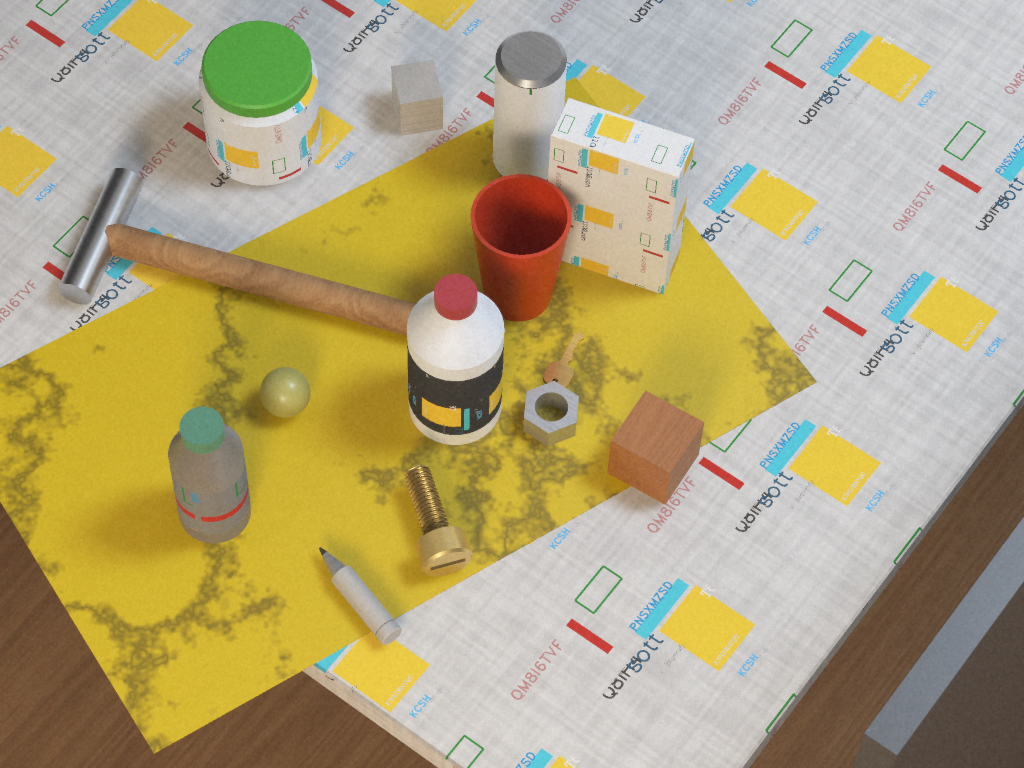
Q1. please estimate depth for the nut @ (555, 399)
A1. about 2.01 m

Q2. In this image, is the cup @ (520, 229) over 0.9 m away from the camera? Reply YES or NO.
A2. YES

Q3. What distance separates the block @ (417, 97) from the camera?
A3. about 2.11 m

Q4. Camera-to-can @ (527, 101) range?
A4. about 2.02 m

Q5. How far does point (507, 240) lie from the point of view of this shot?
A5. about 2.05 m

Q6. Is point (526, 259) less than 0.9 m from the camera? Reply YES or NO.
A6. NO

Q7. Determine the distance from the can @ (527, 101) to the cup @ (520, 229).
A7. about 0.10 m

